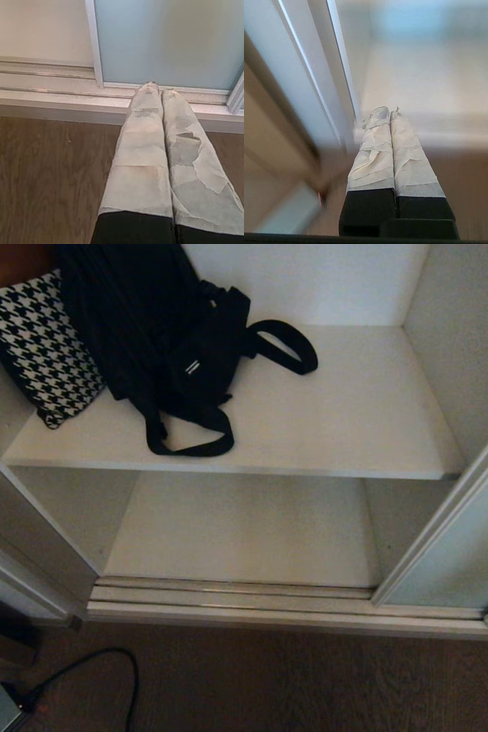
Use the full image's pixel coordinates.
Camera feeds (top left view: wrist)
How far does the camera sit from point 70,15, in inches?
31.8in or so.
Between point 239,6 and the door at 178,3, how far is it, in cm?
My estimate is 8.6cm.
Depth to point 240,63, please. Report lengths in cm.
Roughly 60.5cm from the viewpoint.
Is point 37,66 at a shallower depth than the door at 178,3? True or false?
False
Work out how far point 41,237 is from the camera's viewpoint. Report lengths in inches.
I'd say 26.6in.
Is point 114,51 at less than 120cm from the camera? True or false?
True
